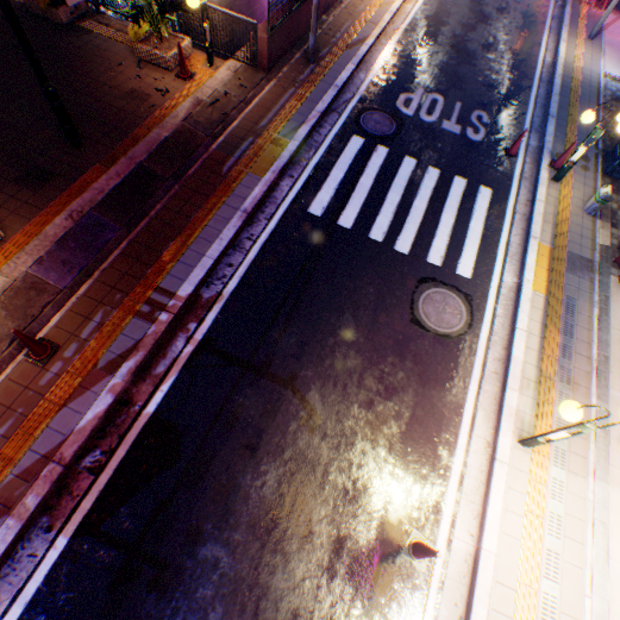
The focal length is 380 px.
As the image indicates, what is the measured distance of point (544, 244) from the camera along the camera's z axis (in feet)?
29.2

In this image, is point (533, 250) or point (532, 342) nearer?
point (532, 342)

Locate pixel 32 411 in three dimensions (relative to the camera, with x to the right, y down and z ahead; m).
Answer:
(-4.24, 1.54, 6.23)

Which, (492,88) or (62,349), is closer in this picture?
(62,349)

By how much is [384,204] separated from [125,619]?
8839mm

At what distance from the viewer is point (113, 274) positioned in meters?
7.43

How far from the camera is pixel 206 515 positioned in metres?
5.98

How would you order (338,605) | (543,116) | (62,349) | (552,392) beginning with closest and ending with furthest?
(338,605) → (62,349) → (552,392) → (543,116)

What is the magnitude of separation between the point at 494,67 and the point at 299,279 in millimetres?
11571

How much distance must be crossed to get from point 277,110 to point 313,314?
610 cm

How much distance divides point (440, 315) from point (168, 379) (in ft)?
17.9

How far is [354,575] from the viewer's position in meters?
5.78

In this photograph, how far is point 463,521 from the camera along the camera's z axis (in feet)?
20.4

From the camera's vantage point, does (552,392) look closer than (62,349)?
No

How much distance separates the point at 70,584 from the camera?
18.1 ft

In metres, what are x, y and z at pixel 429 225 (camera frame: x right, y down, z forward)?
(2.93, -2.08, 9.07)

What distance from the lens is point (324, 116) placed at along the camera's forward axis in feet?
34.5

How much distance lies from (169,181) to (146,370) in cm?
425

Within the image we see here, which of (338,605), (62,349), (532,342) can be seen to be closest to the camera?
(338,605)

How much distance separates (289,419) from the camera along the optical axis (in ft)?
22.0

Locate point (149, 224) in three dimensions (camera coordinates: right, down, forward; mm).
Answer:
(-3296, -1789, 8028)

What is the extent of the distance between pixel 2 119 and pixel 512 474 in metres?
12.6

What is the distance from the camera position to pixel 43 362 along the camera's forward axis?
21.5ft
